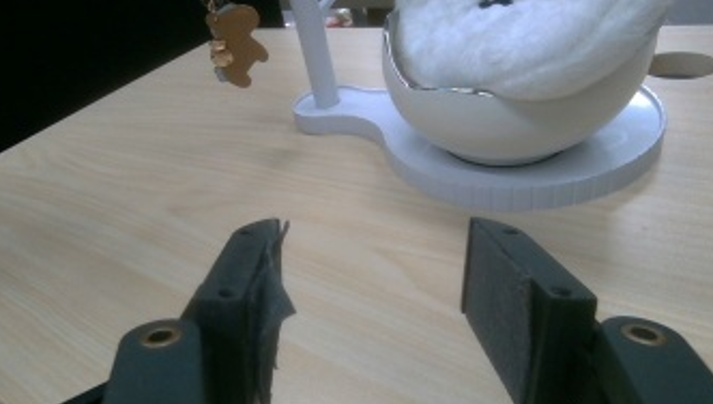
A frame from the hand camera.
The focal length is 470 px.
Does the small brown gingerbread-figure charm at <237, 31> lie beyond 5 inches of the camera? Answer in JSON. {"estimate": true}
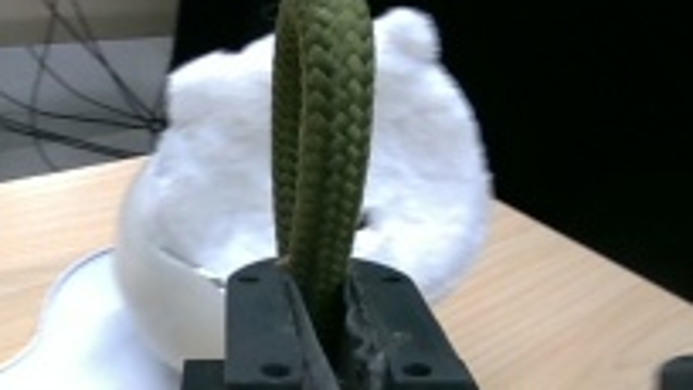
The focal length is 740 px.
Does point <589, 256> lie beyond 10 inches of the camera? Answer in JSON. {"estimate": true}
